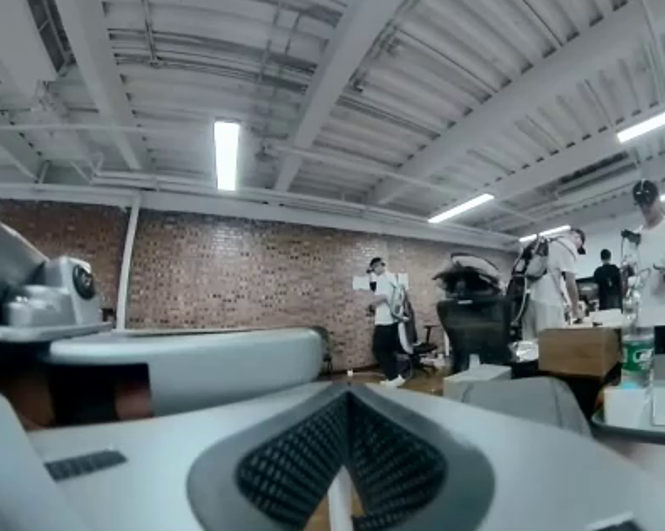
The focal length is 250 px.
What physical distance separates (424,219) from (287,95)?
2898 mm

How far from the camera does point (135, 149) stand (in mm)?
2350

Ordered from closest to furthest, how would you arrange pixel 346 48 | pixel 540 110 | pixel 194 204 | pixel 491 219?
pixel 346 48 < pixel 540 110 < pixel 194 204 < pixel 491 219

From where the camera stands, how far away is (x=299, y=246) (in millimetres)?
3825

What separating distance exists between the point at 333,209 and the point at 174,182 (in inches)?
89.71

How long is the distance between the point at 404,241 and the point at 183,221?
3674 millimetres

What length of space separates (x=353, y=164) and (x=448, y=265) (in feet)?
5.384

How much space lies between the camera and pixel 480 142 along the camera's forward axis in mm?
2251

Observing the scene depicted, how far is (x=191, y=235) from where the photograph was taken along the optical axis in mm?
3248

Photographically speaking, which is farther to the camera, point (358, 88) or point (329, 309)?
point (329, 309)

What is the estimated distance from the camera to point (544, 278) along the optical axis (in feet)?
5.944

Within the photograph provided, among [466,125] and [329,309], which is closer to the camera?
[466,125]

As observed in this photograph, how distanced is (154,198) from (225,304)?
5.729 ft

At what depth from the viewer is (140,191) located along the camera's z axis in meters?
2.925

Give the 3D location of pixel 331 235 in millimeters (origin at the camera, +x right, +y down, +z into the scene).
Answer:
(-17, -488, 4053)

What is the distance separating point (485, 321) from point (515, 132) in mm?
2568

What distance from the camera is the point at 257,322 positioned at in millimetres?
3450

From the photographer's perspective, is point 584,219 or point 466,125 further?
point 584,219

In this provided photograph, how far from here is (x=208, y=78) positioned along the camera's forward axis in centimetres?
178.4

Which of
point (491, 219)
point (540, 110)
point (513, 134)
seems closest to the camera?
point (540, 110)

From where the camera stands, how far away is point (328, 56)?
1.477m

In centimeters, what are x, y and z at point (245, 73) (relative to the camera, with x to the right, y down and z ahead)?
(-76.7, -162.0, 178.3)

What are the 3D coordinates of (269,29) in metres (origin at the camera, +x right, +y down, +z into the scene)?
(-0.489, -1.692, 1.390)
